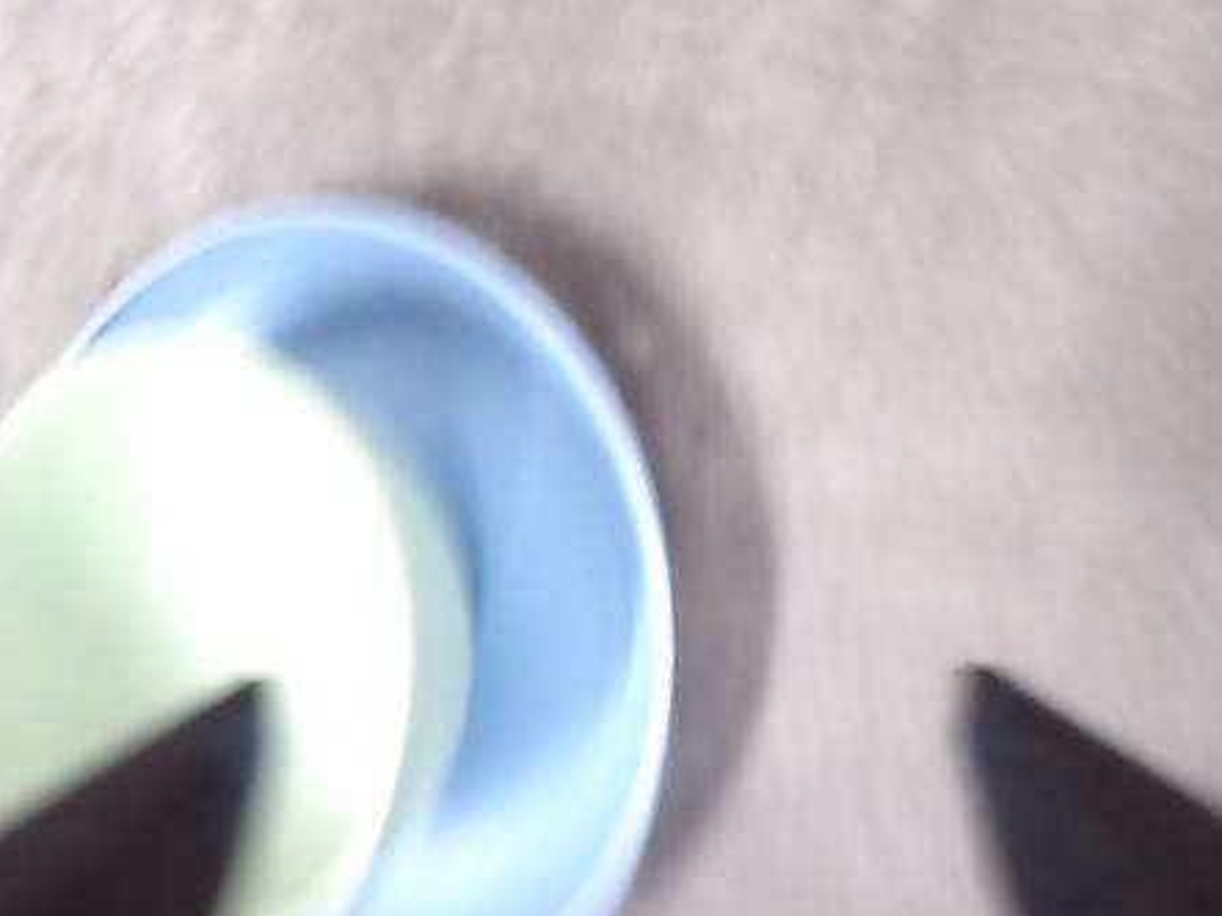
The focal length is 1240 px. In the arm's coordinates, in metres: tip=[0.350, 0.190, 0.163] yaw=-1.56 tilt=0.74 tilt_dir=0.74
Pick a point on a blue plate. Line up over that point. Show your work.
Blue plate: at (486, 909)
Going straight down, the gripper lands at: (969, 664)
Error right in the picture ≈ -0.102 m
Error up in the picture ≈ -0.055 m
Picture right, in the arm's axes = (cos(yaw), sin(yaw)) = (cos(-1.56), sin(-1.56)) = (0.011, -1.000)
Picture up, in the arm's axes = (-sin(yaw), cos(yaw)) = (1.000, 0.011)
Move = error right × picture right + error up × picture up = -0.102 × (0.011, -1.000) + (-0.055) × (1.000, 0.011) = (-0.056, 0.101) m
Target = tip + move = (0.350, 0.190) + (-0.056, 0.101) = (0.294, 0.291) m
Length of the move = √((-0.056)² + 0.101²) = 0.115 m
Lined up before the move (within 0.02 m)? 0.115 ≥ 0.02, so no
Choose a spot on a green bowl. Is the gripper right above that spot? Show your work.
Green bowl: at (180, 525)
Going straight down, the gripper lands at: (969, 664)
Error right in the picture ≈ -0.175 m
Error up in the picture ≈ 0.027 m
Picture right, in the arm's axes = (cos(yaw), sin(yaw)) = (cos(-1.56), sin(-1.56)) = (0.011, -1.000)
Picture up, in the arm's axes = (-sin(yaw), cos(yaw)) = (1.000, 0.011)
Move = error right × picture right + error up × picture up = -0.175 × (0.011, -1.000) + 0.027 × (1.000, 0.011) = (0.025, 0.175) m
Target = tip + move = (0.350, 0.190) + (0.025, 0.175) = (0.375, 0.365) m
Length of the move = √(0.025² + 0.175²) = 0.177 m
Lined up (within 0.02 m)? 0.177 ≥ 0.02, so no
